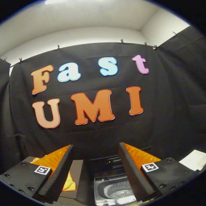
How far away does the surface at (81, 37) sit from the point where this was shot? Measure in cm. 105.8
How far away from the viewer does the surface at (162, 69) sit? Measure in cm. 99.4
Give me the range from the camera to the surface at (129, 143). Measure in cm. 85.8
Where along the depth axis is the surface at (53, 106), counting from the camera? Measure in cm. 79.4
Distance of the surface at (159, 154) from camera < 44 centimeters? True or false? false
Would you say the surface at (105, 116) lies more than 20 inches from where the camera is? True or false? true
